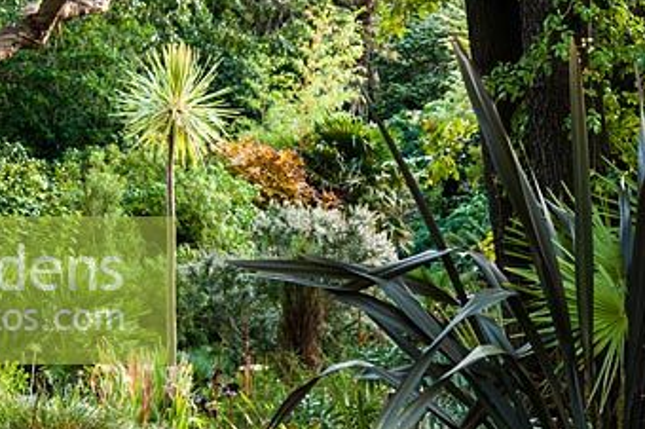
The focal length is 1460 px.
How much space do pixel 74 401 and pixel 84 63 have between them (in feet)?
28.0

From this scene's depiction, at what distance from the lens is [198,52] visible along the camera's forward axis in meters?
16.7

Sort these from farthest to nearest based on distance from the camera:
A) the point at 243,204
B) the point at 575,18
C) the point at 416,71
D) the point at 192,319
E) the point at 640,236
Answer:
the point at 416,71, the point at 243,204, the point at 192,319, the point at 575,18, the point at 640,236

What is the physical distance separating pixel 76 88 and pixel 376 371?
39.7ft

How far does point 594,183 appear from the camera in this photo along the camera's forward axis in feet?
16.0

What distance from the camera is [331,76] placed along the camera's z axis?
55.2 ft

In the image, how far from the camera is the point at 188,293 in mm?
11996

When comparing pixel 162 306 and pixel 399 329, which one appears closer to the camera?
pixel 399 329

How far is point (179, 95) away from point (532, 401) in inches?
331

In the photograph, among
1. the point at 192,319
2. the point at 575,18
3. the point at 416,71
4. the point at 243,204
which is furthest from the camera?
the point at 416,71

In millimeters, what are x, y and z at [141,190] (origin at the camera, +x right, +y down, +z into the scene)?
(-1740, -232, 14425)

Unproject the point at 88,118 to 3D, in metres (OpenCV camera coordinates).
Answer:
(-2.46, -1.02, 15.81)

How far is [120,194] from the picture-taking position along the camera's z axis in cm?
1408

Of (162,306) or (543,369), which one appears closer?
(543,369)

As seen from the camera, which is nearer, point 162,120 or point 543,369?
point 543,369

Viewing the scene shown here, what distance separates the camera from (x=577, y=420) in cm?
382

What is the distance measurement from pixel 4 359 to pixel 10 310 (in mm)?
653

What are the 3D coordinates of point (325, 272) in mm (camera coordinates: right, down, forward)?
(9, 152, 3879)

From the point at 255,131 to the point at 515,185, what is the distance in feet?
39.9

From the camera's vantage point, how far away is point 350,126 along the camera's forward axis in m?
15.0

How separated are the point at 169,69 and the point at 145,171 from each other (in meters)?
2.79

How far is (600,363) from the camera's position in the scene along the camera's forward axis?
4086mm

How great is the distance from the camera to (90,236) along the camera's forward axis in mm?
13607
